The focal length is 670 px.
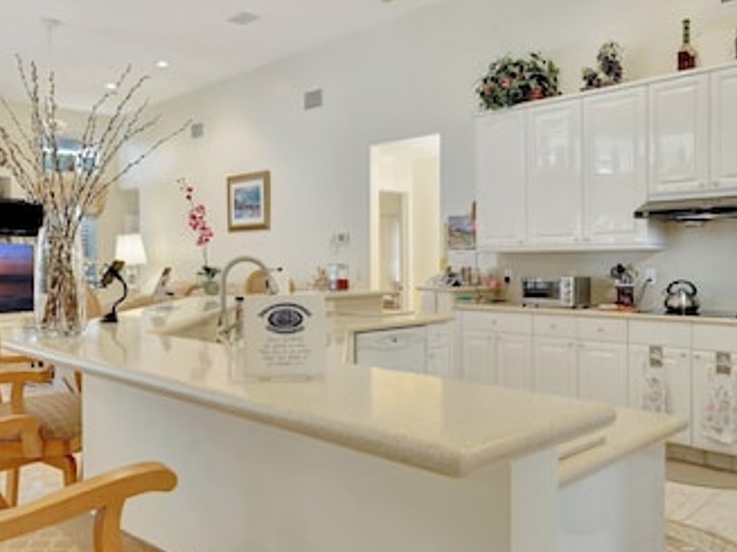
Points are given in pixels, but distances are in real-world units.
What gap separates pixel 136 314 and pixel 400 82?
413 centimetres

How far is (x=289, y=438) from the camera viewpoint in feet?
4.23

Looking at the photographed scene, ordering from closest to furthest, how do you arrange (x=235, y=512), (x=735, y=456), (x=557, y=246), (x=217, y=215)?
(x=235, y=512) → (x=735, y=456) → (x=557, y=246) → (x=217, y=215)

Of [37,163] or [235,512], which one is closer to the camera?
[235,512]

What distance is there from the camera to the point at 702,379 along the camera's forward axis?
13.2ft

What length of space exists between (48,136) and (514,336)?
138 inches

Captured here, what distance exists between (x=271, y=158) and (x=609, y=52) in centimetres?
399

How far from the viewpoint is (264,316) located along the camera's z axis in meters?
1.15

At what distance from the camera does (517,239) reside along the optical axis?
5.08 meters

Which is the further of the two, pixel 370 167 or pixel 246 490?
pixel 370 167

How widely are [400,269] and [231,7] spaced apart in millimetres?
4084

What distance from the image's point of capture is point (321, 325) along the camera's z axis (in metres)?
1.18

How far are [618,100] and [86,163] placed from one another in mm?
3508

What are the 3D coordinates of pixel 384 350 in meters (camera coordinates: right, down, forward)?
(0.08, 0.43, 3.91)

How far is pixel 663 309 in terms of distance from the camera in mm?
4607

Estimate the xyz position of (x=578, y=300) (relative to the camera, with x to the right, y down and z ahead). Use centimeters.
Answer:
(149, 18, 493)

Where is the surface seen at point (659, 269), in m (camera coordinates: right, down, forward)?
(1.98, -0.05, 4.72)

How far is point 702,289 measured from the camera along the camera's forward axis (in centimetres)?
452

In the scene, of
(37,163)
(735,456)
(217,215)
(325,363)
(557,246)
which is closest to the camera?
(325,363)

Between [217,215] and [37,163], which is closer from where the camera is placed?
[37,163]

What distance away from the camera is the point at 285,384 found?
110 cm

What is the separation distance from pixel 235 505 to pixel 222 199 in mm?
7134

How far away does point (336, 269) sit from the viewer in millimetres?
6739
